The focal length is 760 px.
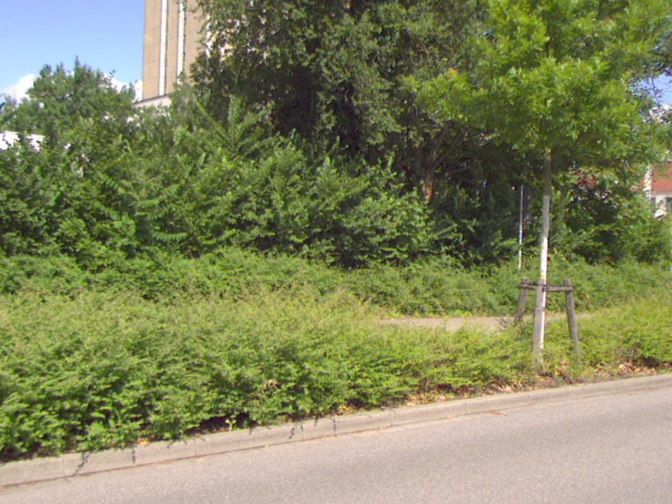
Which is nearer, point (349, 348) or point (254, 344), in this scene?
point (254, 344)

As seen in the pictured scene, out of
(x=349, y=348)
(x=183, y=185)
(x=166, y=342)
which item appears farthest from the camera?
(x=183, y=185)

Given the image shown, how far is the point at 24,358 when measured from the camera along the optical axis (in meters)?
5.09

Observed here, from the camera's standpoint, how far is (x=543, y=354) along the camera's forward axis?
9.40 metres

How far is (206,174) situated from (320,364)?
28.1 feet

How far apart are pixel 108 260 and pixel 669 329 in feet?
27.6

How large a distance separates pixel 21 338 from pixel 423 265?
12806mm

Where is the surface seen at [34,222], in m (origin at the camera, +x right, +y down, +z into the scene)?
(-4.68, -0.45, 11.59)

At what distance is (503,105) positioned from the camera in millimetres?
8927

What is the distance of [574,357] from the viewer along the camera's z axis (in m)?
8.96

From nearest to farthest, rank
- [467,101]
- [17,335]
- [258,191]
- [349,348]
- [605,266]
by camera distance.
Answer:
1. [17,335]
2. [349,348]
3. [467,101]
4. [258,191]
5. [605,266]

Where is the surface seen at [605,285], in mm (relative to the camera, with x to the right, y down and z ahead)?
(7192, 876, 20572)

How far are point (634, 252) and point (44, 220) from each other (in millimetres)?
18394

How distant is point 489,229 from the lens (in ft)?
64.2

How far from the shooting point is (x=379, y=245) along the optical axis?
16899 millimetres

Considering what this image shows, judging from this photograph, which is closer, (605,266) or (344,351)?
(344,351)

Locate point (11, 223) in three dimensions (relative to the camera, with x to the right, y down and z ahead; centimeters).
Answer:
(-506, -42, 1163)

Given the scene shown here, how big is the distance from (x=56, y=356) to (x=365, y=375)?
279 centimetres

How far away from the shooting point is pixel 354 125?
18.9 meters

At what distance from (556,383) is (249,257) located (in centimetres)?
662

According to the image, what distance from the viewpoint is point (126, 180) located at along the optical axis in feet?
43.4

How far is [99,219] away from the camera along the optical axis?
12.8 metres

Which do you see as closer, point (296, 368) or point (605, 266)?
point (296, 368)
